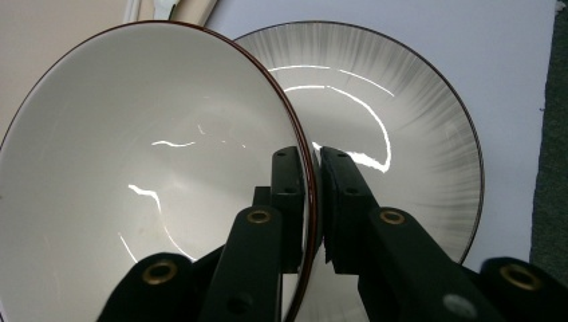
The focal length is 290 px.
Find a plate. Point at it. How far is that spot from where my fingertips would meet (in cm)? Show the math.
Where the fingertips would meet: pixel (306, 178), depth ≈ 11.2 cm
Plate: pixel (379, 106), depth ≈ 17.8 cm
Forward = object depth − fingertip depth = 17.8 − 11.2 = 6.6 cm
Right of the fingertips ≈ 5.0 cm
Down from the fingertips ≈ -4.0 cm
Total distance = √(forward² + right² + down²) = √(6.6² + 5.0² + (-4.0)²) = 9.2 cm
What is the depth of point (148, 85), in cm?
14.3
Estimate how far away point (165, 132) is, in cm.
16.5
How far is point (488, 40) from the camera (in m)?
0.195
